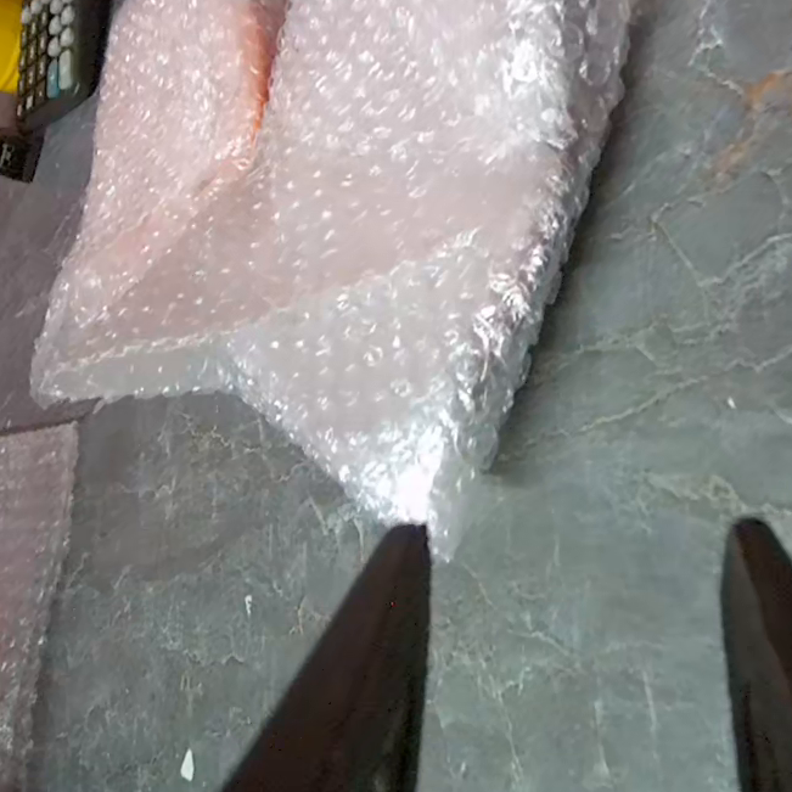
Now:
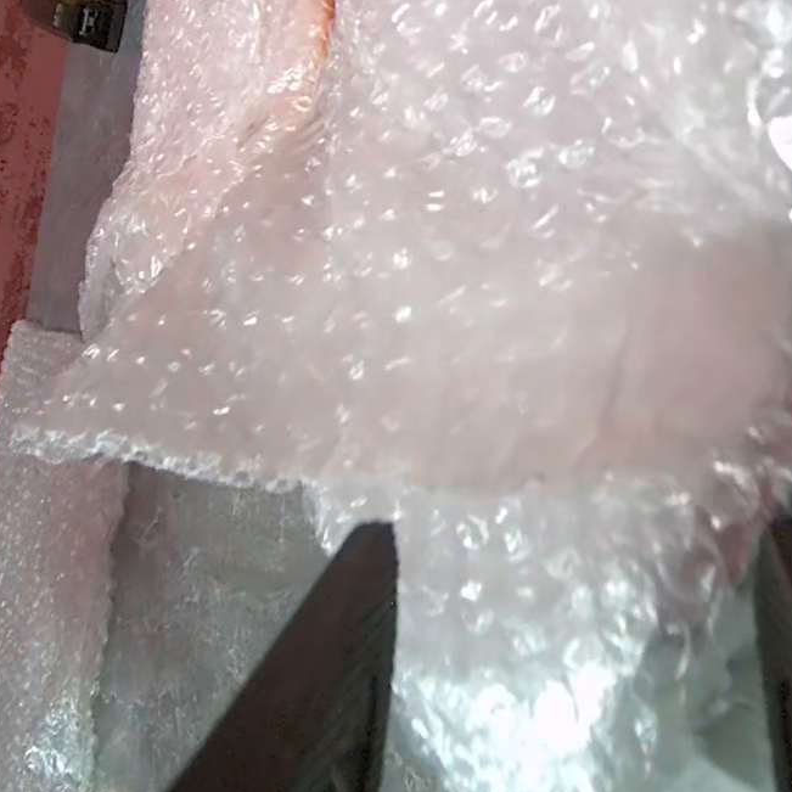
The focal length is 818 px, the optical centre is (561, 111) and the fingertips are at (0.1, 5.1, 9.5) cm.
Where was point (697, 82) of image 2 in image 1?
[484, 84]
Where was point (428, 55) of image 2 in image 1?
[340, 102]
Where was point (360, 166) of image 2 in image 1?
[295, 176]
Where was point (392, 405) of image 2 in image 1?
[327, 269]
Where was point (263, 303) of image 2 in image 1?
[232, 260]
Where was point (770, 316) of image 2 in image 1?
[522, 187]
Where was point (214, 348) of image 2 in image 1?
[200, 289]
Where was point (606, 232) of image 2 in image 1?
[443, 167]
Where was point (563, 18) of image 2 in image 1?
[419, 67]
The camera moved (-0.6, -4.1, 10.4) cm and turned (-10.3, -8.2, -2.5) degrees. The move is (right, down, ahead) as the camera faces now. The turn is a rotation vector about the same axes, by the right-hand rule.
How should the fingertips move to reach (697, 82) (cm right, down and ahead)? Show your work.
Same point in image 1: (484, 84)
Lens distortion: small
With the camera's turn undone = (484, 84) rotated by (10.3, 8.2, 2.5) degrees = (606, -66)
Parallax in y = -66 - 82 = -148 px
Pixels from centre = -66 - 111 = -177 px
Depth = (focal length * move down - pixels from centre * move ahead) / parallax = (818 * (-4.1) - (-177) * 10.4) / (-148) = (-3353.8 - (-1840.8)) / (-148) = -1513 / (-148) = 10.2 cm
Right of the camera = (x - centre x) * depth / focal length = (697 - 561) * 10.2 / 818 = 1.7 cm
Down from the camera = (y - centre y) * depth / focal length = (82 - 111) * 10.2 / 818 = -0.4 cm
From the fingertips = (right, down, depth) - fingertips = (1.7, -0.4, 10.2) - (0.1, 5.1, 9.5) = (1.6, -5.5, 0.7) cm
Would the fingertips close on that exact spot? no
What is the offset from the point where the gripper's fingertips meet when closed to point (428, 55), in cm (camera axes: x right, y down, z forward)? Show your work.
Same point in image 1: (340, 102)
Lens distortion: small
With the camera's turn undone = (340, 102) rotated by (10.3, 8.2, 2.5) degrees = (463, -52)
Parallax in y = -52 - 55 = -107 px
Pixels from centre = -52 - 111 = -163 px
Depth = (focal length * move down - pixels from centre * move ahead) / parallax = (818 * (-4.1) - (-163) * 10.4) / (-107) = (-3353.8 - (-1695.2)) / (-107) = -1658.6 / (-107) = 15.5 cm
Right of the camera = (x - centre x) * depth / focal length = (428 - 561) * 15.5 / 818 = -2.5 cm
Down from the camera = (y - centre y) * depth / focal length = (55 - 111) * 15.5 / 818 = -1.1 cm
From the fingertips = (right, down, depth) - fingertips = (-2.5, -1.1, 15.5) - (0.1, 5.1, 9.5) = (-2.6, -6.2, 6.0) cm
Would the fingertips close on that exact spot? no
